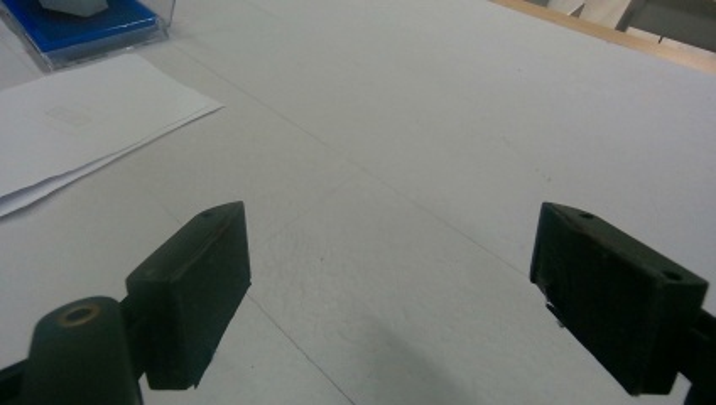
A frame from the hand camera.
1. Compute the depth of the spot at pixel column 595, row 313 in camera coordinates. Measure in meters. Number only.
0.076
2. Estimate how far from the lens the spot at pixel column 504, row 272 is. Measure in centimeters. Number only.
16.9
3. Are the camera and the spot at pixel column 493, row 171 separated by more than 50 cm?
No.
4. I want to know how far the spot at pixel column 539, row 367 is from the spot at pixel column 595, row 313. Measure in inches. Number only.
3.2
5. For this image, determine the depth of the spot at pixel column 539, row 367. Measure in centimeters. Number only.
14.2
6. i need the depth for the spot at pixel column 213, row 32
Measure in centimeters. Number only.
31.2
